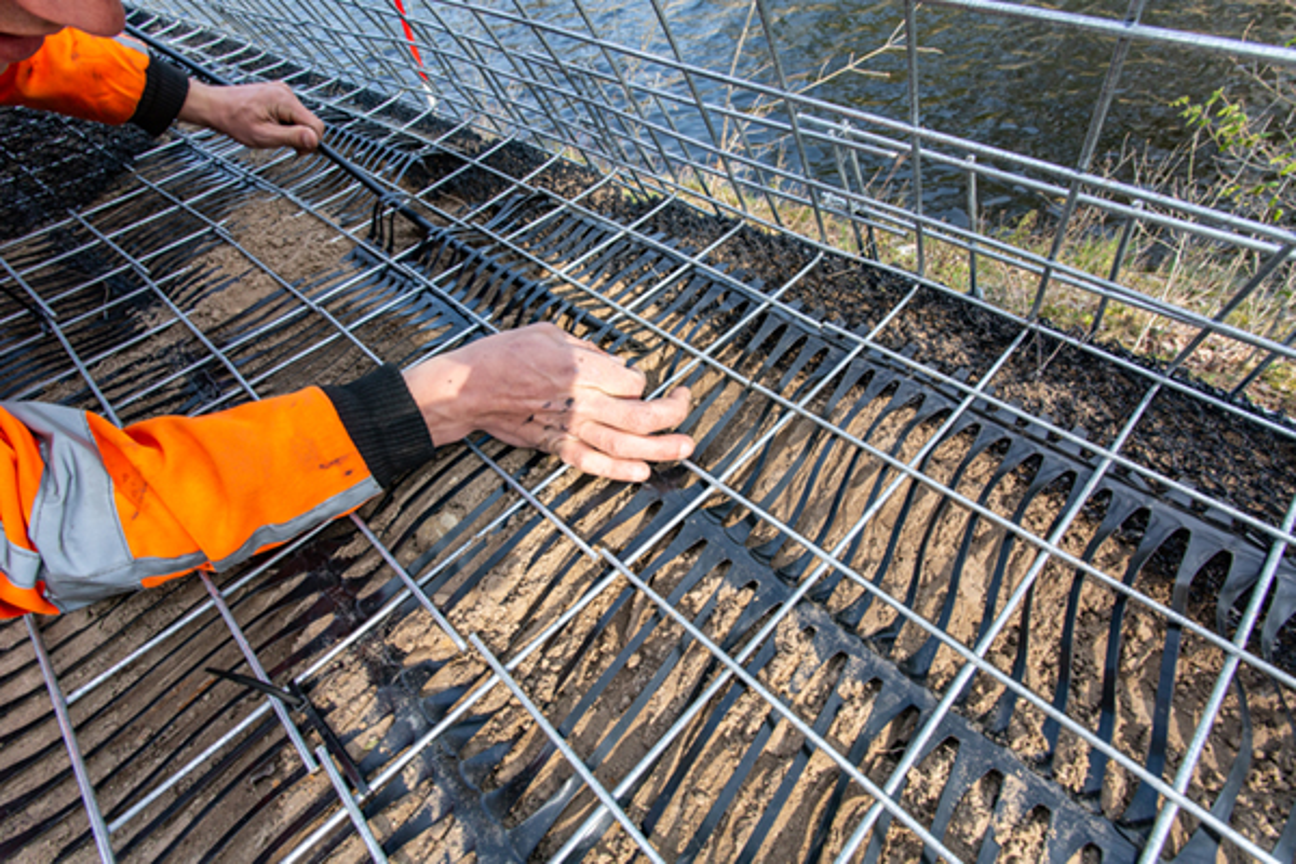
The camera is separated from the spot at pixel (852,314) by 688 millimeters.
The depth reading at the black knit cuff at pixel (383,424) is 592 millimeters.
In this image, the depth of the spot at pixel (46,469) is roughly 504 millimeters.
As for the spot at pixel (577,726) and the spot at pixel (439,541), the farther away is the spot at pixel (439,541).
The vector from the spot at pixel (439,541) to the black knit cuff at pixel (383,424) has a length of 95 millimeters.
